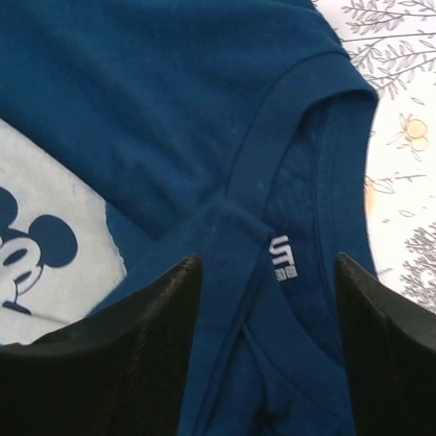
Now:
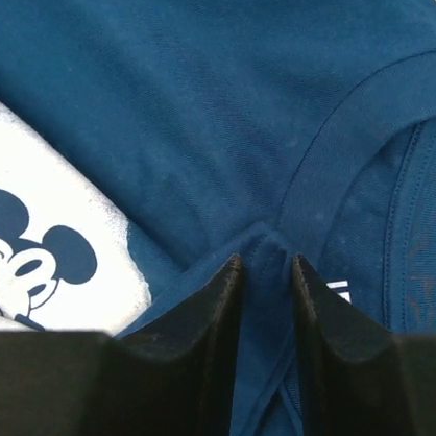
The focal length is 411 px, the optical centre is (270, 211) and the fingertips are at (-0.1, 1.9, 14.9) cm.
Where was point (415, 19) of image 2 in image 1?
[311, 32]
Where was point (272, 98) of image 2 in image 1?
[215, 97]
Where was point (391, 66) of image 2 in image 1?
[298, 64]
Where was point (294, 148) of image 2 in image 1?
[235, 134]
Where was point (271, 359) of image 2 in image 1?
[233, 306]
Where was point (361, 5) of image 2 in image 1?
[272, 25]
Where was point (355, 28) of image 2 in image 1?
[270, 41]
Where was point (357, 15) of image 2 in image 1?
[270, 31]
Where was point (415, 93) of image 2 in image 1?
[318, 82]
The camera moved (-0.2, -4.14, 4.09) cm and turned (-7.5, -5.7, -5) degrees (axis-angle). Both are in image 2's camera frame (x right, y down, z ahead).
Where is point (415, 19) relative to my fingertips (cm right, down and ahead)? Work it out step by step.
Match in image 1: (311, 32)
Lens distortion: small
With the camera's turn undone = (311, 32) rotated by (7.5, 5.7, 5) degrees = (377, -34)
Parallax in y = -34 - 19 = -53 px
Pixels from centre = -34 - 211 = -245 px
Depth = (focal length · move down - pixels from centre · move ahead) / parallax = (411 · (-4.14) - (-245) · 4.09) / (-53) = (-1701.54 - (-1002.05)) / (-53) = -699.49 / (-53) = 13.2 cm
Right of the camera = (x - centre x) · depth / focal length = (415 - 270) · 13.2 / 411 = 4.7 cm
Down from the camera = (y - centre y) · depth / focal length = (19 - 211) · 13.2 / 411 = -6.2 cm
From the fingertips = (right, down, depth) - fingertips = (4.7, -6.2, 13.2) - (-0.1, 1.9, 14.9) = (4.8, -8.1, -1.7) cm
Would closing now pinch that exact spot? no
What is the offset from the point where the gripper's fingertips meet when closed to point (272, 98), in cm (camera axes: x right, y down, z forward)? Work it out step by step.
Match in image 1: (215, 97)
Lens distortion: small
With the camera's turn undone = (215, 97) rotated by (7.5, 5.7, 5) degrees = (268, 35)
Parallax in y = 35 - 98 = -63 px
Pixels from centre = 35 - 211 = -176 px
Depth = (focal length · move down - pixels from centre · move ahead) / parallax = (411 · (-4.14) - (-176) · 4.09) / (-63) = (-1701.54 - (-719.84)) / (-63) = -981.7 / (-63) = 15.6 cm
Right of the camera = (x - centre x) · depth / focal length = (272 - 270) · 15.6 / 411 = 0.1 cm
Down from the camera = (y - centre y) · depth / focal length = (98 - 211) · 15.6 / 411 = -4.3 cm
From the fingertips = (right, down, depth) - fingertips = (0.1, -4.3, 15.6) - (-0.1, 1.9, 14.9) = (0.2, -6.2, 0.7) cm
Would closing now pinch that exact spot? no
